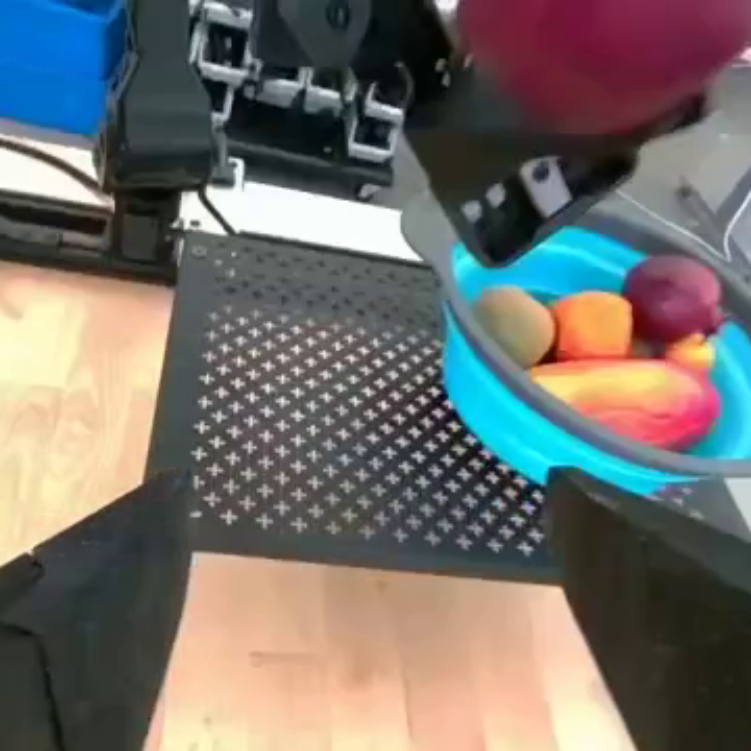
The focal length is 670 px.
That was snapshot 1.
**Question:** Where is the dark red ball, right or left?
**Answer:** right

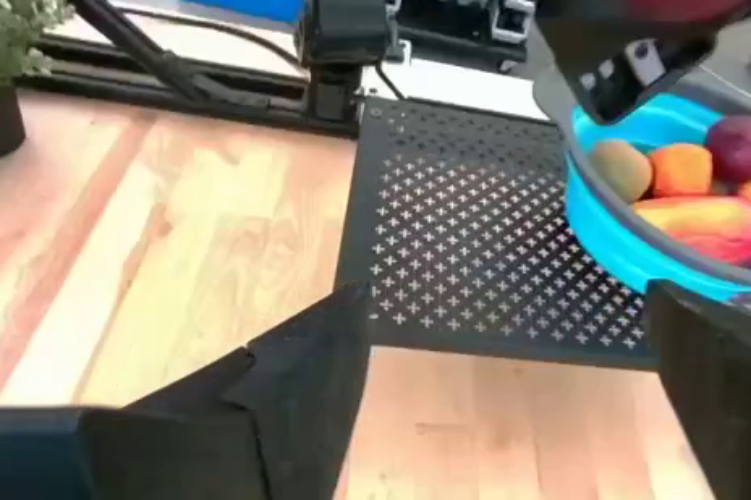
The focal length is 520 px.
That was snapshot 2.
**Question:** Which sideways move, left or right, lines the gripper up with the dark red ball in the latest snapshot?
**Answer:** right

